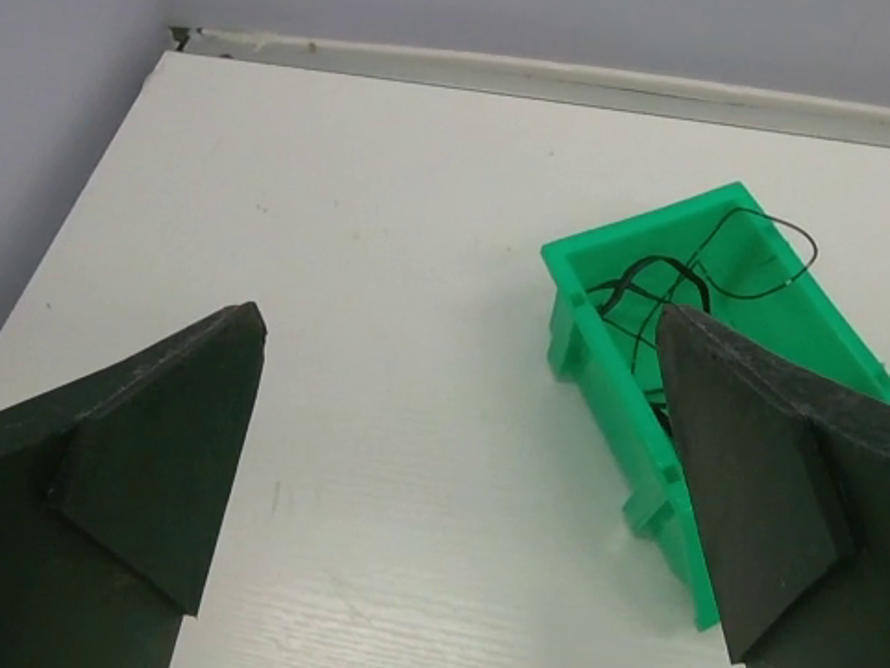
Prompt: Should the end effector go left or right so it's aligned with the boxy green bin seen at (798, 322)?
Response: right

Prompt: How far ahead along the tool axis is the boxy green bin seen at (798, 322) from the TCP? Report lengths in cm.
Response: 11.1

